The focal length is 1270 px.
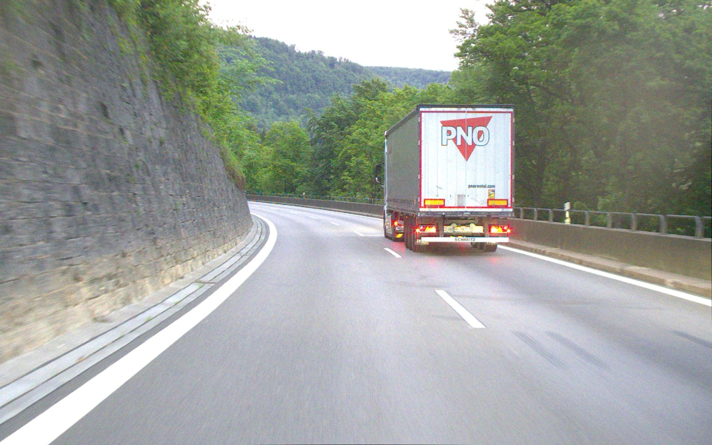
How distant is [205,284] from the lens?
2214cm

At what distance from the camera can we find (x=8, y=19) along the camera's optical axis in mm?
13813

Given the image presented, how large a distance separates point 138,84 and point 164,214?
2407mm

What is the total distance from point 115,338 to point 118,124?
250 inches

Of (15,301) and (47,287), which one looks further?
(47,287)

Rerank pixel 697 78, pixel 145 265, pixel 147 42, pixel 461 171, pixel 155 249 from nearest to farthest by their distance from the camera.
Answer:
1. pixel 145 265
2. pixel 155 249
3. pixel 147 42
4. pixel 461 171
5. pixel 697 78

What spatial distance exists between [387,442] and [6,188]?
5.72 meters

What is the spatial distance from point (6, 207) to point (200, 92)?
22105 mm

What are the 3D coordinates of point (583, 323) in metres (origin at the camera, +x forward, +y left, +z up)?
(15.61, -2.82, -1.29)

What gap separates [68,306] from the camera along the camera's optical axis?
13.4 m

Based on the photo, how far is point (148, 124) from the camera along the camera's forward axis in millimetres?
22416

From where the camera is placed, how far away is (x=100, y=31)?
1970 centimetres

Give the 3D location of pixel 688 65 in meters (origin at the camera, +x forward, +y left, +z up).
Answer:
(48.12, -12.66, 5.72)

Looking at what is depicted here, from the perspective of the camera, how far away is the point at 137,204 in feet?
62.8

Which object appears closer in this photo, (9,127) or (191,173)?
(9,127)

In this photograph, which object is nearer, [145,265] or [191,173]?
[145,265]

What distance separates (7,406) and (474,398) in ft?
11.3

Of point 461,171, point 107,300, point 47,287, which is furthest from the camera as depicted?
point 461,171

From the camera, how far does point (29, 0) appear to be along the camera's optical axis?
46.6ft

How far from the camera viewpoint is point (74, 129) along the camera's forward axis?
52.5ft

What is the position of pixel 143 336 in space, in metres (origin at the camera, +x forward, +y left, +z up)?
(13.98, 2.31, -1.30)

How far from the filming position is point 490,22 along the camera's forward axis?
69.8 m

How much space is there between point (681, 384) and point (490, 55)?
60473 mm
